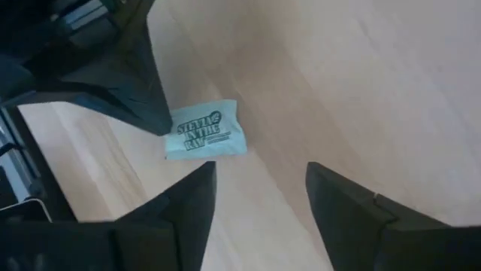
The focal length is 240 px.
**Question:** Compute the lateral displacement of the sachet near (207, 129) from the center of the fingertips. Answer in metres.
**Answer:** left by 0.031 metres

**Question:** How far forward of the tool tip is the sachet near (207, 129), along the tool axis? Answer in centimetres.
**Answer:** approximately 4.7 centimetres

